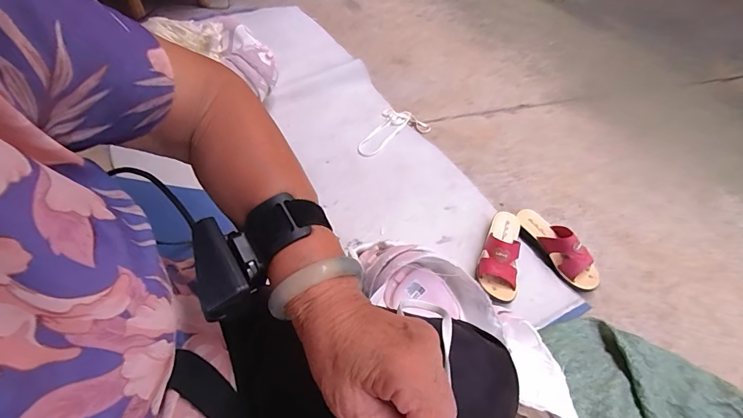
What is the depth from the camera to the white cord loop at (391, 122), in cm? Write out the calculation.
Edge pixels: (358, 154), (428, 124)
True size across the view ≈ 22.5 cm
Size in pixels = sqrt((428 - 358)^2 + (154 - 124)^2) = 76 px
Focal length ≈ 400 px
Depth = focal length * true size / size in pixels = 400 * 22.5 / 76 = 118.4 cm
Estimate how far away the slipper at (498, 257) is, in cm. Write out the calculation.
Edge pixels: (501, 211), (495, 300)
True size across the view ≈ 19.8 cm
Size in pixels = sqrt((501 - 495)^2 + (300 - 211)^2) = 89 px
Depth = focal length * true size / size in pixels = 400 * 19.8 / 89 = 89.0 cm
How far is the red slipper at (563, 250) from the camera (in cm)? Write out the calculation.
Edge pixels: (522, 209), (595, 288)
True size across the view ≈ 24.7 cm
Size in pixels = sqrt((595 - 522)^2 + (288 - 209)^2) = 108 px
Depth = focal length * true size / size in pixels = 400 * 24.7 / 108 = 91.5 cm
